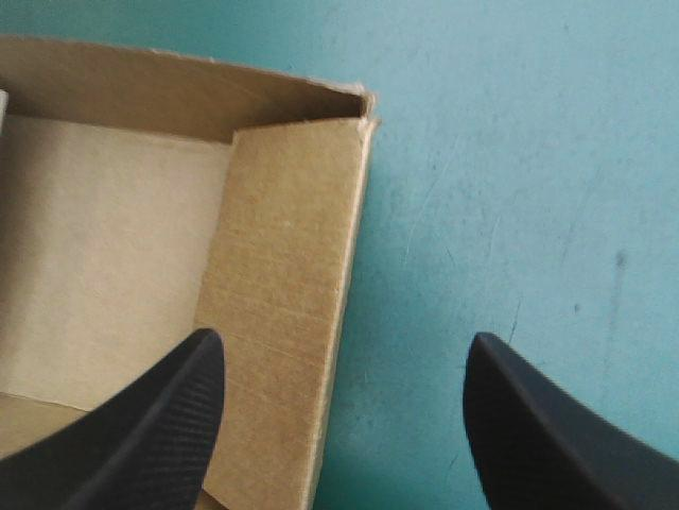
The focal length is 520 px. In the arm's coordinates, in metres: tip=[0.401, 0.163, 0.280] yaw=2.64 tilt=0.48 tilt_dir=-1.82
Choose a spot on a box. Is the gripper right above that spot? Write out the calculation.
Box: pixel (183, 191)
Spot straight below the gripper: (381, 318)
Error right in the image ≈ -0.125 m
Error up in the image ≈ 0.075 m
Image right, in the arm's axes = (cos(yaw), sin(yaw)) = (cos(2.64), sin(2.64)) = (-0.877, 0.481)
Image up, in the arm's axes = (-sin(yaw), cos(yaw)) = (-0.481, -0.877)
Move = error right * image right + error up * image up = -0.125 * (-0.877, 0.481) + 0.075 * (-0.481, -0.877) = (0.074, -0.126) m
Target = tip + move = (0.401, 0.163) + (0.074, -0.126) = (0.475, 0.037) m
Distance to move = sqrt(0.074^2 + (-0.126)^2) = 0.146 m
Lined up (within 0.02 m)? 0.146 >= 0.02, so no
